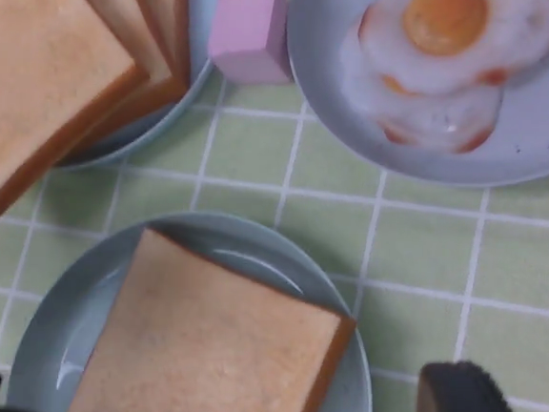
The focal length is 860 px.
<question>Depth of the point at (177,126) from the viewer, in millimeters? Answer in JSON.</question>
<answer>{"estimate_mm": 472}</answer>
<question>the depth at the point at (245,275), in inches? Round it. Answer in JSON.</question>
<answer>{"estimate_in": 16}</answer>
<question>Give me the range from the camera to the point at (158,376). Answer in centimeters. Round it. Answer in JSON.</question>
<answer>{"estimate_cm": 41}</answer>
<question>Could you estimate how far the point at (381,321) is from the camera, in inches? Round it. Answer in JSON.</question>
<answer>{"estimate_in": 16}</answer>
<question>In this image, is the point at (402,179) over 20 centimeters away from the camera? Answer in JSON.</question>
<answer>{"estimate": true}</answer>
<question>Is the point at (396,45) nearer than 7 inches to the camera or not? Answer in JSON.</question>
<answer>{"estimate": false}</answer>
